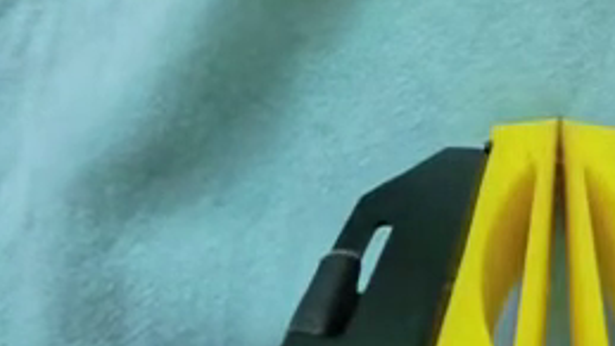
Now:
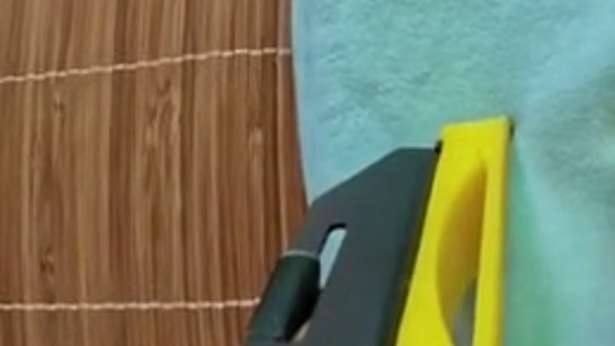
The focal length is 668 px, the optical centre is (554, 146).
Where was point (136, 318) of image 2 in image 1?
out of view
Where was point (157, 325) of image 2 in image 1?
out of view
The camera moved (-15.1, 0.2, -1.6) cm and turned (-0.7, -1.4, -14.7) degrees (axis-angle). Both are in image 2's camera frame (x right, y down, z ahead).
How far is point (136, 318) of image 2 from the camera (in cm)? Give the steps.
Match in image 1: out of view, so can't triangulate
Depth by eye ~ 14.8 cm
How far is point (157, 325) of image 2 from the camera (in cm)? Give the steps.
Match in image 1: out of view, so can't triangulate
Depth by eye ~ 14.9 cm
